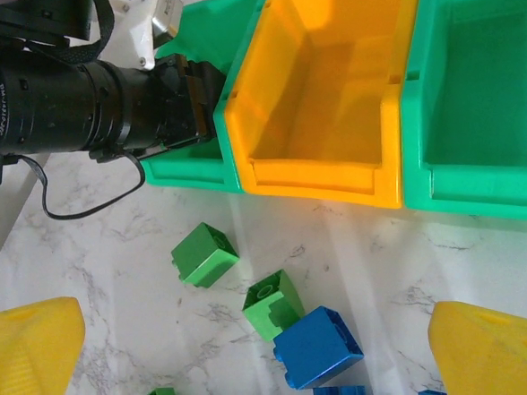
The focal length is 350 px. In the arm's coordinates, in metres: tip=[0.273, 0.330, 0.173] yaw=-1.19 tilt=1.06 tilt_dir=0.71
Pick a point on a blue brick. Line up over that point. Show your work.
Blue brick: pixel (318, 347)
Spot straight below the gripper: (392, 360)
Offset right in the image ≈ -0.033 m
Offset up in the image ≈ 0.006 m
Image right, in the arm's axes = (cos(yaw), sin(yaw)) = (cos(-1.19), sin(-1.19)) = (0.372, -0.928)
Image up, in the arm's axes = (-sin(yaw), cos(yaw)) = (0.928, 0.372)
Move = offset right × image right + offset up × image up = -0.033 × (0.372, -0.928) + 0.006 × (0.928, 0.372) = (-0.007, 0.033) m
Goal = tip + move = (0.273, 0.330) + (-0.007, 0.033) = (0.266, 0.363) m
Distance to move = √((-0.007)² + 0.033²) = 0.034 m
Lined up before moving (within 0.02 m)? 0.034 ≥ 0.02, so no
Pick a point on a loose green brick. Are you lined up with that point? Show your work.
Loose green brick: pixel (203, 253)
Spot straight below the gripper: (392, 360)
Offset right in the image ≈ -0.120 m
Offset up in the image ≈ 0.077 m
Image right, in the arm's axes = (cos(yaw), sin(yaw)) = (cos(-1.19), sin(-1.19)) = (0.372, -0.928)
Image up, in the arm's axes = (-sin(yaw), cos(yaw)) = (0.928, 0.372)
Move = offset right × image right + offset up × image up = -0.120 × (0.372, -0.928) + 0.077 × (0.928, 0.372) = (0.027, 0.140) m
Goal = tip + move = (0.273, 0.330) + (0.027, 0.140) = (0.300, 0.470) m
Distance to move = √(0.027² + 0.140²) = 0.143 m
Lined up (within 0.02 m)? 0.143 ≥ 0.02, so no
